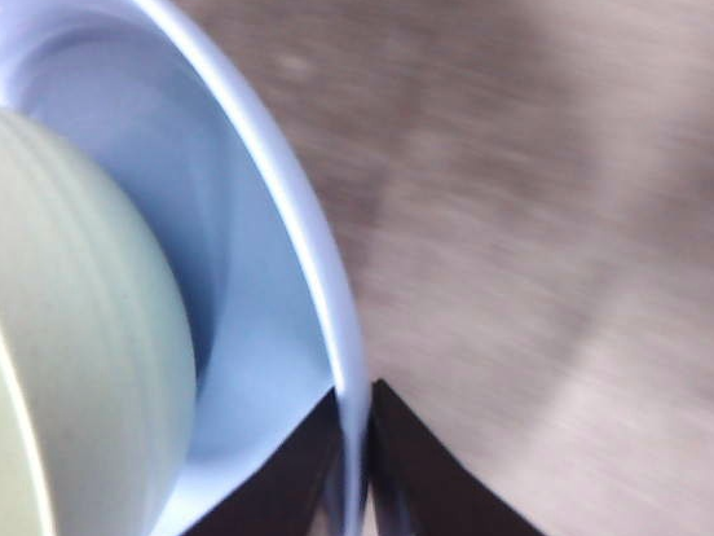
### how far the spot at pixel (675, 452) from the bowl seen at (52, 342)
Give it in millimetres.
138 millimeters.

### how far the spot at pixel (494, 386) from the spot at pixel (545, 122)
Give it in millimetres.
72 millimeters.

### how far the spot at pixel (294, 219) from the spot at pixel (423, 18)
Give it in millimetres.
85 millimeters.

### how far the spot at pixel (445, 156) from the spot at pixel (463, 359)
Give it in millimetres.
57 millimeters.

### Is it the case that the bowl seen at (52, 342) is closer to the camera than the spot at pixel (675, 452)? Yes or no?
Yes.

